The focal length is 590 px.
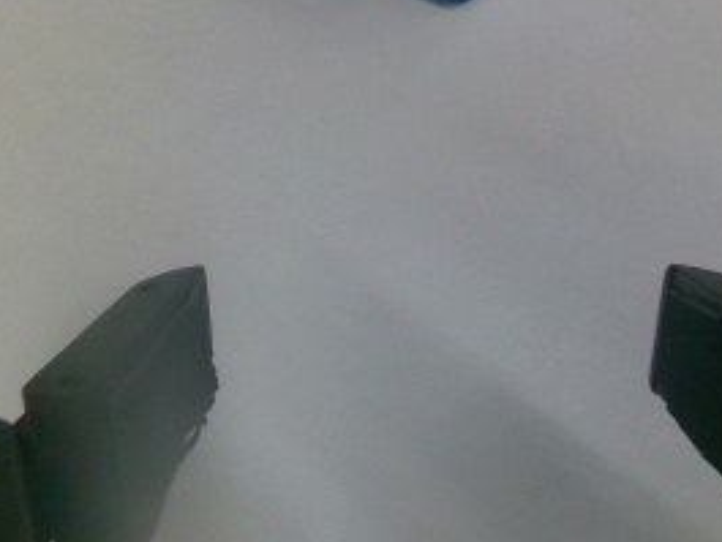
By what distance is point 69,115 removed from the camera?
0.21 metres

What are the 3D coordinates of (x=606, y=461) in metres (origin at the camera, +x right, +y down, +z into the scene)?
(0.055, 0.043, 0.133)

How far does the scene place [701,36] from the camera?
0.20m

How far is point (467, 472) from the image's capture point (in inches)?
5.30

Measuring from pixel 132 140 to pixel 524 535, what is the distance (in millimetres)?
167

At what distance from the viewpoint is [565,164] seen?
6.92 inches

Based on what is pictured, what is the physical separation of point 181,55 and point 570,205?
5.91 inches

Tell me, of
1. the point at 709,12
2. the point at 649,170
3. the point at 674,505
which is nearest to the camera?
the point at 674,505

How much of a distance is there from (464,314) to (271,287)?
0.175 ft

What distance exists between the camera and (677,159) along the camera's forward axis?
17.3 cm

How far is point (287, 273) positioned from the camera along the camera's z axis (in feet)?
0.55

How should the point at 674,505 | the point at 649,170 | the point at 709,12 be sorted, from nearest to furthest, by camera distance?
the point at 674,505, the point at 649,170, the point at 709,12

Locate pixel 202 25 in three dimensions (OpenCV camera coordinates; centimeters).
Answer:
(-6.1, -9.4, 22.8)

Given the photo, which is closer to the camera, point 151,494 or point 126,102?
point 151,494

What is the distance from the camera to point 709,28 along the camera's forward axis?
0.20 m

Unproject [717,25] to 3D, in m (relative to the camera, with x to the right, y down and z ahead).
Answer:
(0.124, -0.085, 0.200)

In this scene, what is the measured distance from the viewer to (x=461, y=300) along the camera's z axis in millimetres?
156

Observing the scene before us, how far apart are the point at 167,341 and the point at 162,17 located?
0.643ft

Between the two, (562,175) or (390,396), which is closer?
(390,396)

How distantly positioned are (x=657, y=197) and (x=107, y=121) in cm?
17.9

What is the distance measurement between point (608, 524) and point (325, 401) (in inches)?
2.72

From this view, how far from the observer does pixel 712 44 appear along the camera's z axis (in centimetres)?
19.5

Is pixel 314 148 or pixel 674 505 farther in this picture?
pixel 314 148
